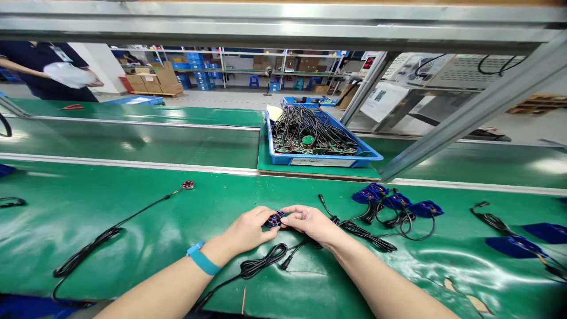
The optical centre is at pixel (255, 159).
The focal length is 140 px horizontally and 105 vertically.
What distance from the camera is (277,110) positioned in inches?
32.28

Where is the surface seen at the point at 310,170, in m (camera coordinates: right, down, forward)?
(0.200, 0.051, 0.503)

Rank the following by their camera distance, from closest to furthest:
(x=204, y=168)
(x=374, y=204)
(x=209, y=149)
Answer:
(x=374, y=204)
(x=204, y=168)
(x=209, y=149)

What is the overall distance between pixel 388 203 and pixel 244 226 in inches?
18.19

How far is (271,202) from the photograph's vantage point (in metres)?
0.424

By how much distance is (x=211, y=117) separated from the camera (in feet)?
3.492

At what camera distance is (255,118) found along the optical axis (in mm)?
1068

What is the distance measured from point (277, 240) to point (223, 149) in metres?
0.509

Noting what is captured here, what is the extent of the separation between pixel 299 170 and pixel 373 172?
0.274 m

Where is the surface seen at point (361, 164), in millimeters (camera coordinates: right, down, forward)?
(382, 26, 503)

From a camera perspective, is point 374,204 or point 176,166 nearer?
point 374,204

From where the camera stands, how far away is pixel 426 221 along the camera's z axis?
403 millimetres

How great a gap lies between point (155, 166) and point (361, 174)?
779mm

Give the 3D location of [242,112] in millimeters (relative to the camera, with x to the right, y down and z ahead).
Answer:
(-102, -478, 1060)

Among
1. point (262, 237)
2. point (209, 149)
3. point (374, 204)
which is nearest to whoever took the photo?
point (262, 237)

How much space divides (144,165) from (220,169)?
31.9 cm

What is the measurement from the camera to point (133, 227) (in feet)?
1.192

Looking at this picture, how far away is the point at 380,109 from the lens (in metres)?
0.804

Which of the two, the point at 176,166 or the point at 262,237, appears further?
the point at 176,166

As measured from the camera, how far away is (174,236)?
0.339 meters

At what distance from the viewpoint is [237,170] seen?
1.781 ft

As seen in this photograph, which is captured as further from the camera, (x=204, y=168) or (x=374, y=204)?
(x=204, y=168)

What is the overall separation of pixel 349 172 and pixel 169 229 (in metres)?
0.603
